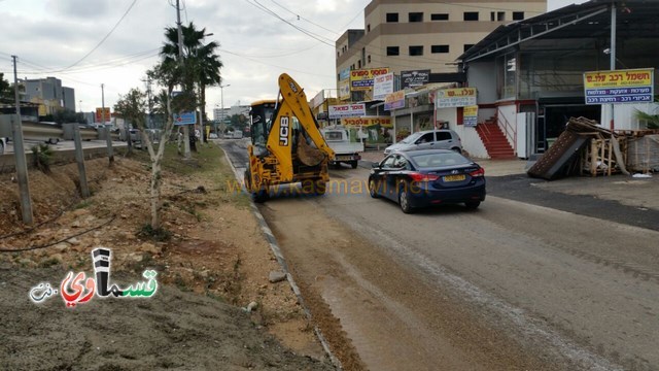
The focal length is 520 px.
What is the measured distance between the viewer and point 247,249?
27.1ft

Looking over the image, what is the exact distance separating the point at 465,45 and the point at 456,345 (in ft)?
228

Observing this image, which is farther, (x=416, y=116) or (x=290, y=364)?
(x=416, y=116)

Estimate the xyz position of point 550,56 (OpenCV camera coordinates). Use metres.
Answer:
(12.73, -7.45, 29.73)

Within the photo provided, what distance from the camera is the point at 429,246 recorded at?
8594 millimetres

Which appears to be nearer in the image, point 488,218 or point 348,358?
point 348,358

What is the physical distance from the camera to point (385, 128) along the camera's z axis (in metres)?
48.0

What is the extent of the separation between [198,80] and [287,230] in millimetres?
3475

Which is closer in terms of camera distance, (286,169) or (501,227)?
(501,227)

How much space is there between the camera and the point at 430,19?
2724 inches

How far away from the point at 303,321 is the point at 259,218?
20.8ft

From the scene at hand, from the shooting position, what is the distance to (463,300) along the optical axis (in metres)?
5.91

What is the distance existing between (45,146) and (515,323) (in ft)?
32.5

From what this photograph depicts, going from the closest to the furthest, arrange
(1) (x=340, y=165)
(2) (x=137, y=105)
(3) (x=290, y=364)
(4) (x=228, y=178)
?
(3) (x=290, y=364) → (2) (x=137, y=105) → (4) (x=228, y=178) → (1) (x=340, y=165)

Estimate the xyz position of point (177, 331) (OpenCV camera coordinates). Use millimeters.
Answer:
(-1215, 1166, 4129)

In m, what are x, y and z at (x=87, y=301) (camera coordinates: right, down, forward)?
(-1.98, 0.95, 4.22)

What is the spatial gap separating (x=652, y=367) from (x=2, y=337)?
4.84m

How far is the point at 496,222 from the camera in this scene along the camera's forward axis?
10.6 meters

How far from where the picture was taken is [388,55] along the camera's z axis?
6762 cm

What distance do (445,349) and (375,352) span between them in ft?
2.09

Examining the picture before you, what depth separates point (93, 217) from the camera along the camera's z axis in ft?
28.2

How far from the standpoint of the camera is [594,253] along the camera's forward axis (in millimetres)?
7785

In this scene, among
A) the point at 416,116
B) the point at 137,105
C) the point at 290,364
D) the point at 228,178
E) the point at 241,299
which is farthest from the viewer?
the point at 416,116
